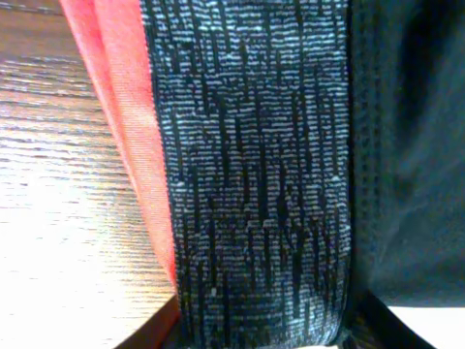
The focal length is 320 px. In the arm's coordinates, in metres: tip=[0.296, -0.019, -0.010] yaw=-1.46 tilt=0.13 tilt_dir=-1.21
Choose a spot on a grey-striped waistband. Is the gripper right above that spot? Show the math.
Grey-striped waistband: pixel (255, 166)
Going straight down, the gripper lands at: (272, 278)
Error right in the image ≈ -0.005 m
Error up in the image ≈ 0.044 m
Image right, in the arm's axes = (cos(yaw), sin(yaw)) = (cos(-1.46), sin(-1.46)) = (0.111, -0.994)
Image up, in the arm's axes = (-sin(yaw), cos(yaw)) = (0.994, 0.111)
Move = error right · image right + error up · image up = -0.005 · (0.111, -0.994) + 0.044 · (0.994, 0.111) = (0.043, 0.010) m
New position = tip + move = (0.296, -0.019) + (0.043, 0.010) = (0.339, -0.009) m
Distance to move = √(0.043² + 0.010²) = 0.044 m
Lined up (within 0.02 m)? 0.044 ≥ 0.02, so no
